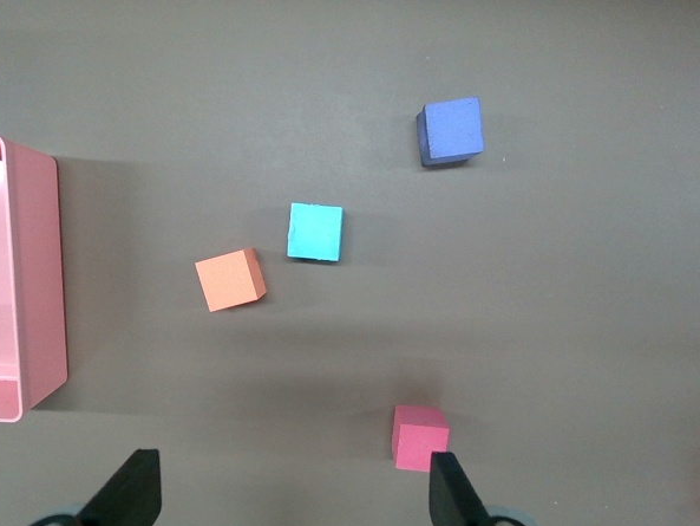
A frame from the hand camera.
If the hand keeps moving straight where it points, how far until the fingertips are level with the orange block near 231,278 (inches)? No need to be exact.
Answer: That'd be 14 in.
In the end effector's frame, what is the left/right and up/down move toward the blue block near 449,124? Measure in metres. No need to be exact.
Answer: Aligning the claw with the blue block near 449,124 in the gripper frame takes 0.14 m to the right and 0.21 m up.
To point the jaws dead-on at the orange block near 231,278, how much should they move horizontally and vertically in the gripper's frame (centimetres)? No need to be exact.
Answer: The gripper should go 10 cm to the left and 4 cm up.
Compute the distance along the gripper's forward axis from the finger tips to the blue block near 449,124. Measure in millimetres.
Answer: 348 mm or so.
